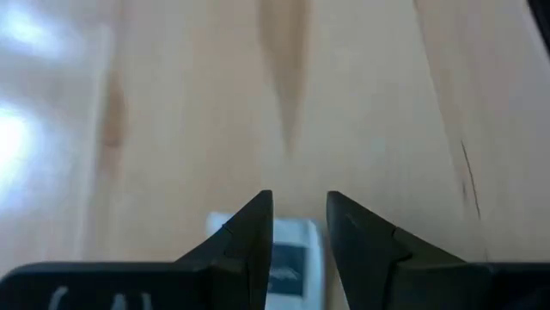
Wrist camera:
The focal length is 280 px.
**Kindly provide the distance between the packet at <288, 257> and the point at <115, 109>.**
About 12.8 cm.

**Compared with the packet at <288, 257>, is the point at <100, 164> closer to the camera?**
No.

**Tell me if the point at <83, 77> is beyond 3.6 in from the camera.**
Yes.

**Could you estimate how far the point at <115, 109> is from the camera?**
About 16.1 cm.

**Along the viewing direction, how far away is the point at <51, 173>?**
About 15.4 cm.

